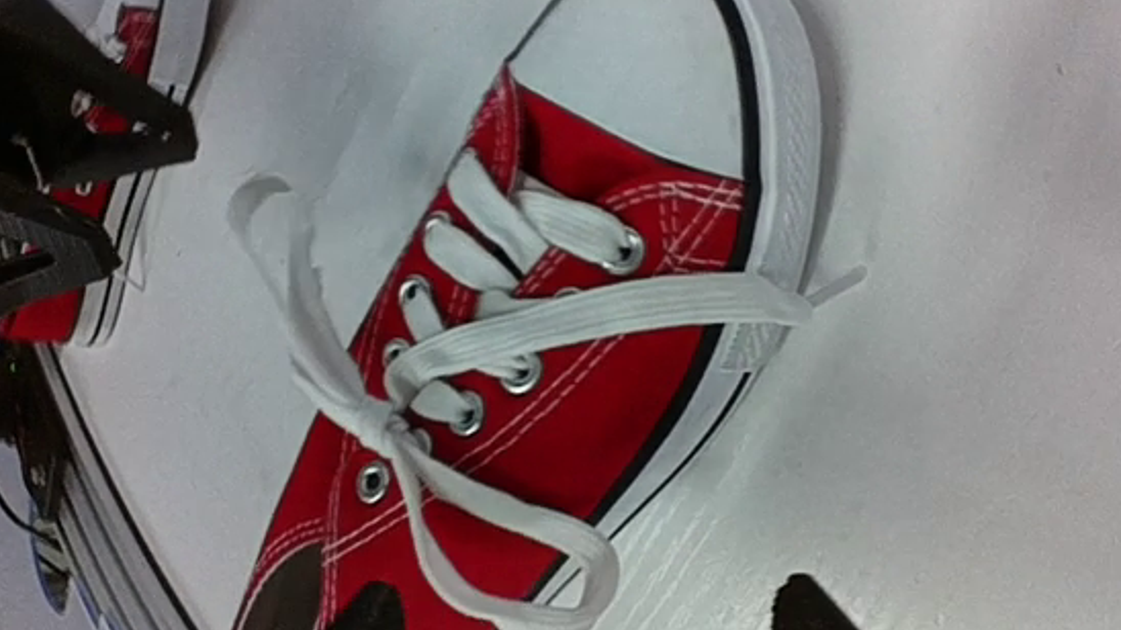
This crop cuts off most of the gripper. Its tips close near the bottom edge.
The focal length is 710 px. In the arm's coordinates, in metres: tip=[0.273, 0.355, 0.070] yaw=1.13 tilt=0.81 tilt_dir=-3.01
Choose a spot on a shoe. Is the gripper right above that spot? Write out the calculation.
Shoe: pixel (594, 285)
Spot straight below the gripper: (757, 520)
Gap right in the image ≈ -0.020 m
Gap up in the image ≈ 0.054 m
Image right, in the arm's axes = (cos(yaw), sin(yaw)) = (cos(1.13), sin(1.13)) = (0.427, 0.904)
Image up, in the arm's axes = (-sin(yaw), cos(yaw)) = (-0.904, 0.427)
Move = gap right · image right + gap up · image up = -0.020 · (0.427, 0.904) + 0.054 · (-0.904, 0.427) = (-0.057, 0.005) m
Target = tip + move = (0.273, 0.355) + (-0.057, 0.005) = (0.216, 0.360) m
Length of the move = √((-0.057)² + 0.005²) = 0.057 m
Lined up (within 0.02 m)? 0.057 ≥ 0.02, so no
